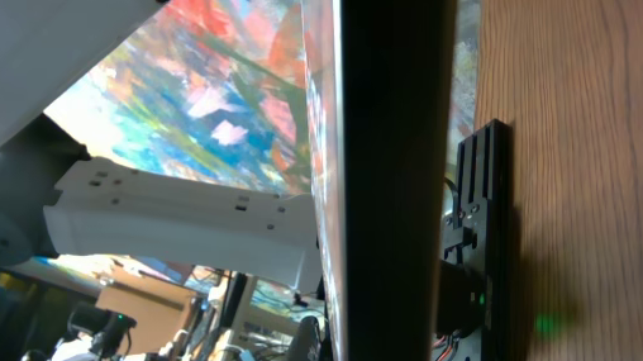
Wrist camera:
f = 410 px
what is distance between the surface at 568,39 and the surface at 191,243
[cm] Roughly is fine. 41 centimeters
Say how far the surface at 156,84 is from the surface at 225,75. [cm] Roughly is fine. 25 centimeters
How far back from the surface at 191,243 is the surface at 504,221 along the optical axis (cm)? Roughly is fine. 10 centimeters
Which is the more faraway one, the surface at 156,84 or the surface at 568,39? the surface at 156,84
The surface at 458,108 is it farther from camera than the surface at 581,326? yes
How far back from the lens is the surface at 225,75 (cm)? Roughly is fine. 110 centimeters
